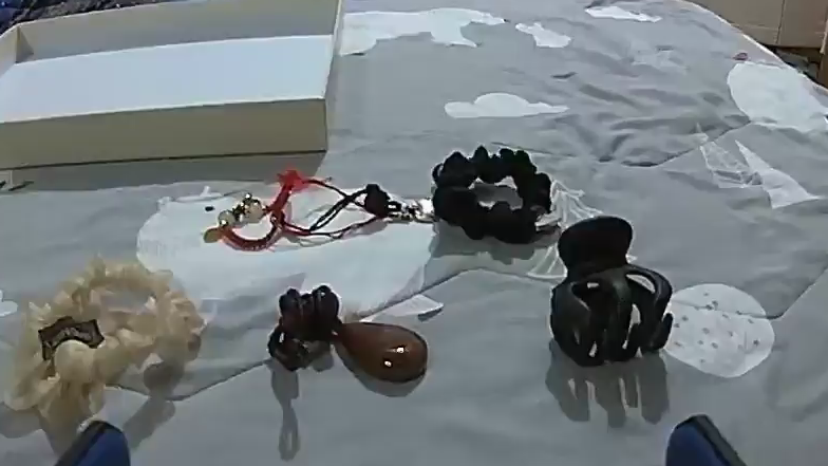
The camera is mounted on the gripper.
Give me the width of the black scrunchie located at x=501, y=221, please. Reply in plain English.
Roughly 6.1 cm.
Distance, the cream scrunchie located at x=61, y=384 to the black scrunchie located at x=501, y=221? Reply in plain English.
They're about 20.4 cm apart.
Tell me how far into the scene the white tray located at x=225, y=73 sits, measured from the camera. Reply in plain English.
48.9 cm.
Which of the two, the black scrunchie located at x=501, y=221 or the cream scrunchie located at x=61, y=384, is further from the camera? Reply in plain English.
I think the black scrunchie.
